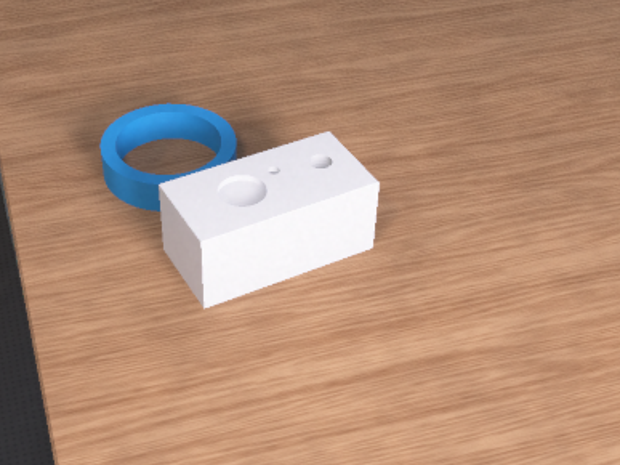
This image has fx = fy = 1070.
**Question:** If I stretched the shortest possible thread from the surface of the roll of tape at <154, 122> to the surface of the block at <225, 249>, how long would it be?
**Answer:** ~0.03 m

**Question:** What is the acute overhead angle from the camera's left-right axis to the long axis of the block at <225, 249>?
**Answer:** ~30°

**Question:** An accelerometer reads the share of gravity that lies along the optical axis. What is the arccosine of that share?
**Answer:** ~49°

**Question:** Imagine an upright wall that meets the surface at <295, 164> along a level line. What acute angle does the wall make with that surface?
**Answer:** ~90°

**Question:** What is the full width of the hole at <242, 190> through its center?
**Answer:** ~0.03 m

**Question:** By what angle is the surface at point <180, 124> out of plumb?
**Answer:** ~0°

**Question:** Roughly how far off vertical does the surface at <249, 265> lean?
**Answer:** ~0°

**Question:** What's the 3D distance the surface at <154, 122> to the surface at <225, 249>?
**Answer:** ~0.18 m

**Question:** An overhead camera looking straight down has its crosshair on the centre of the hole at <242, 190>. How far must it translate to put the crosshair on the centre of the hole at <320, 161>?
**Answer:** ~0.06 m

